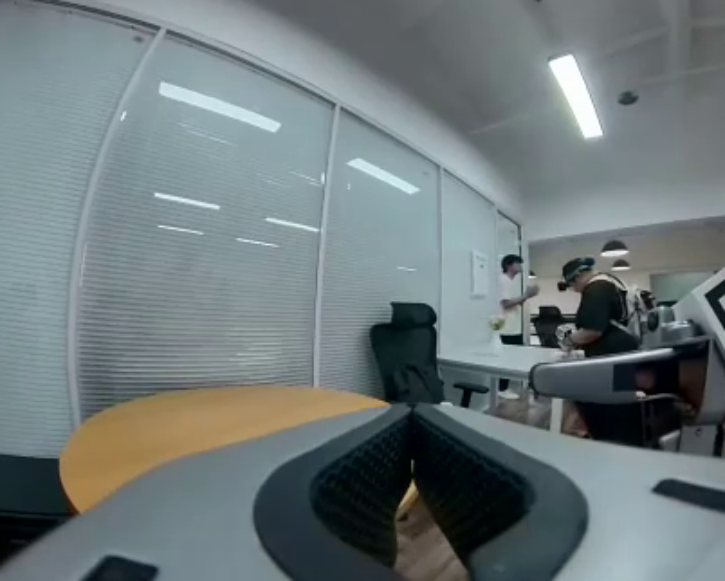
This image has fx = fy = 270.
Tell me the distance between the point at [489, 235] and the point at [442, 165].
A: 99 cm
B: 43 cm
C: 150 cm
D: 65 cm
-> A
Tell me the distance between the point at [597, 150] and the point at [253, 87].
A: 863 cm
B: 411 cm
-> B
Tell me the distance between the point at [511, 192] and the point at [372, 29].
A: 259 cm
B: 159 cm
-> A
